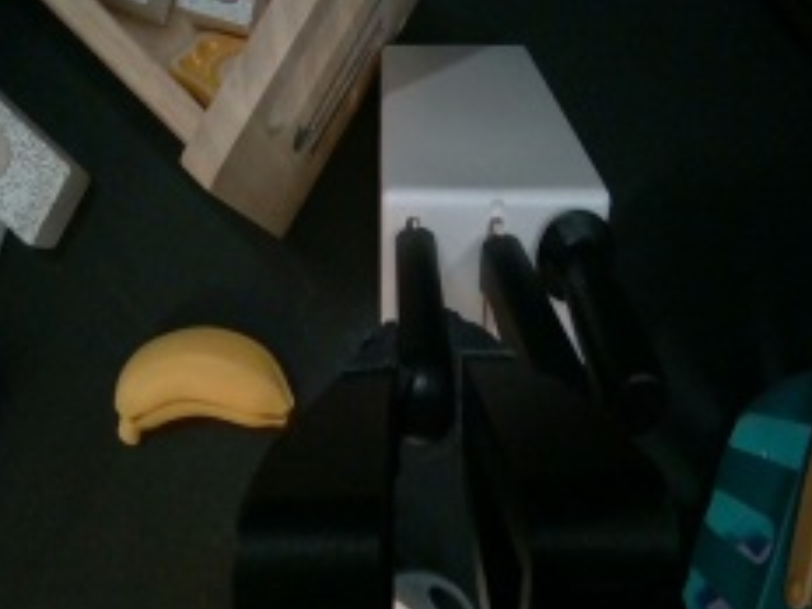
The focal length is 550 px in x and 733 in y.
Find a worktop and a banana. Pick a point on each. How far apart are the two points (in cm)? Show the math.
Worktop: pixel (85, 323), depth ≈ 29.1 cm
Banana: pixel (215, 383), depth ≈ 26.5 cm
Gap in the image plane ≈ 8.1 cm
Depth gap = 29.1 − 26.5 = 2.6 cm
Straight-line distance = √(gap in the image plane² + depth gap²) = √(8.1² + 2.6²) = 8.5 cm
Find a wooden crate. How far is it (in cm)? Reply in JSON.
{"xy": [271, 75], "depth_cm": 17.0}
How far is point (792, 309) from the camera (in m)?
0.280
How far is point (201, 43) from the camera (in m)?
0.285
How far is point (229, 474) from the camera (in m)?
0.285
